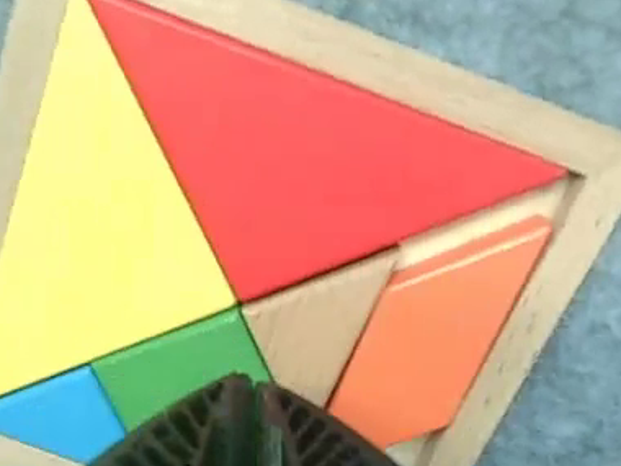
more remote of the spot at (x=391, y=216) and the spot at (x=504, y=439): spot at (x=504, y=439)
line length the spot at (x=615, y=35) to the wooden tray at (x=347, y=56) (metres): 0.05
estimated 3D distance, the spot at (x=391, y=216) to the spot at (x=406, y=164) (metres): 0.01
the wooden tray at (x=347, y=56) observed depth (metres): 0.14
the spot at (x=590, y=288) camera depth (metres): 0.16
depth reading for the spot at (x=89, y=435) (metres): 0.16
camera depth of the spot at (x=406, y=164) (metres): 0.14
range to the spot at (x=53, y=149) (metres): 0.14
